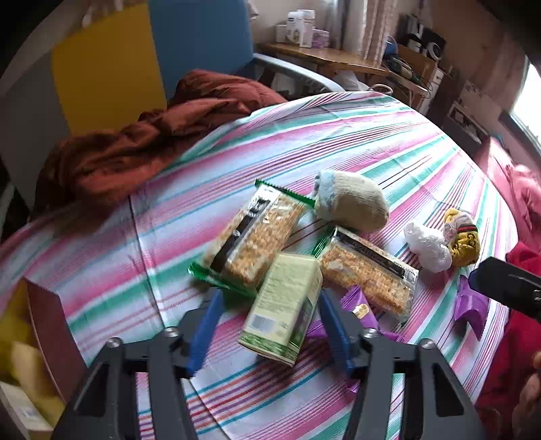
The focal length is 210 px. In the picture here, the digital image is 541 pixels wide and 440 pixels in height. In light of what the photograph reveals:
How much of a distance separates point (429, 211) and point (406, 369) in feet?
0.82

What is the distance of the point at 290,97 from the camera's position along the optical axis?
3.845 ft

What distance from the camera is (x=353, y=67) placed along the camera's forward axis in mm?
598

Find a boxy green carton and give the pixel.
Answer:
(284,304)

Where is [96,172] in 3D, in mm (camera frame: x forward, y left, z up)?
(160, 189, 70)

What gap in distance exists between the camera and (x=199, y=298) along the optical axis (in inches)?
6.05

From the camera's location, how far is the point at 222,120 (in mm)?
247

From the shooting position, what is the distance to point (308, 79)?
1.581ft

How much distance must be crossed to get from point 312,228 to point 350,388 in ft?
0.48

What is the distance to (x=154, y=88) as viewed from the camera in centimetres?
49.4

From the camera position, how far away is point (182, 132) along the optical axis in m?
0.21

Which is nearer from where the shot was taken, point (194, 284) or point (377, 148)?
point (194, 284)

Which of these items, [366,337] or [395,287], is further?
[395,287]

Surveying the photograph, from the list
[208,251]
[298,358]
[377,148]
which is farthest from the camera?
[377,148]

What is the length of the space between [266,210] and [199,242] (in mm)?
66

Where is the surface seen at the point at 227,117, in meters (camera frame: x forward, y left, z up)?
(0.251, 0.058, 0.166)

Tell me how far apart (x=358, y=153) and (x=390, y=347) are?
0.28m

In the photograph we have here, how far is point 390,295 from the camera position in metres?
0.15
